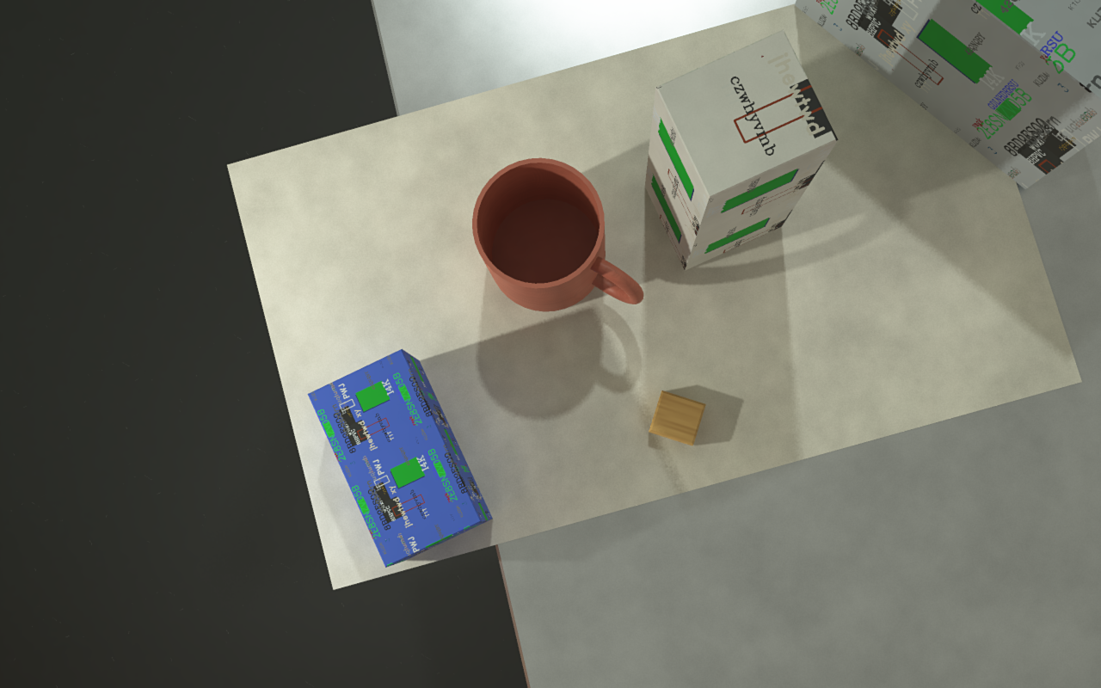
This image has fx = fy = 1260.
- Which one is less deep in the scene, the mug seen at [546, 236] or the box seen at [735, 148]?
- The box.
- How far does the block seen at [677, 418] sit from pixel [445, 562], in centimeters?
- 100 cm.
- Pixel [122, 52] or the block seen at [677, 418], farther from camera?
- Pixel [122, 52].
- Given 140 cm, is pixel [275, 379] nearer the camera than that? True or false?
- False.
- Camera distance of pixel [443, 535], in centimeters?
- 80 cm.
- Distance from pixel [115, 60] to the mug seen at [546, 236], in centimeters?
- 126 cm.
